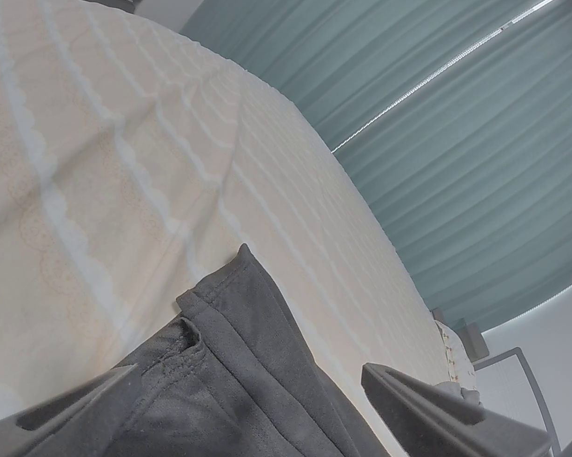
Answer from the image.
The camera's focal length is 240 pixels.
I'm trying to tell which is farther from the camera, point [406, 132] or point [75, 425]. Between point [406, 132] and point [75, 425], the more distant from the lens is point [406, 132].
I'm trying to tell which is farther from the camera, point [209, 152] or point [314, 72]. Between point [209, 152] and point [314, 72], the more distant from the lens is point [314, 72].
I'm trying to tell which is farther from the camera, point [402, 306] or point [144, 75]. Between point [402, 306] and point [144, 75], the more distant from the lens is point [402, 306].
Work out how far point [408, 171] is from the camera's viewpoint. Relative to the camera, point [408, 171] sits at a depth of 56.1 inches.
Estimate the distance that separates point [402, 306] and point [314, 72]. Straight-line distance, point [402, 306] to point [314, 72]: 56.6 inches.
